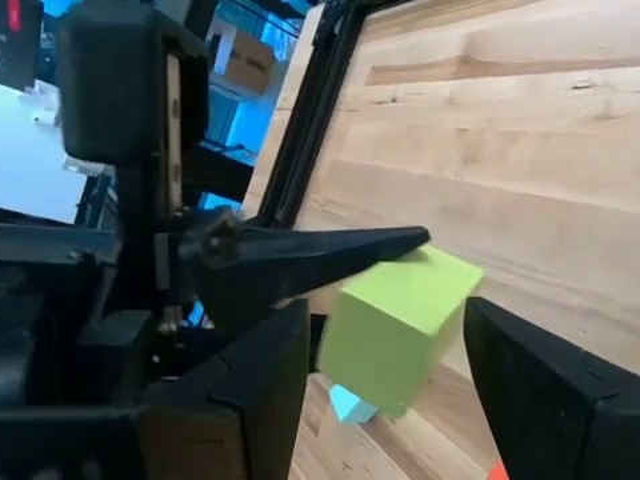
The photo places the spot at (579, 450) at a depth of 0.06 m.
The estimated depth of the spot at (627, 296) from the camera is 0.23 m.
As the crow flies, the spot at (262, 80) to the spot at (627, 296) is 3.11 m.
For the spot at (112, 158) versus the spot at (548, 447), closer to the camera is the spot at (548, 447).
The distance from the camera to the spot at (0, 126) is 2.55 m.
The depth of the spot at (262, 80) is 3.06 m.
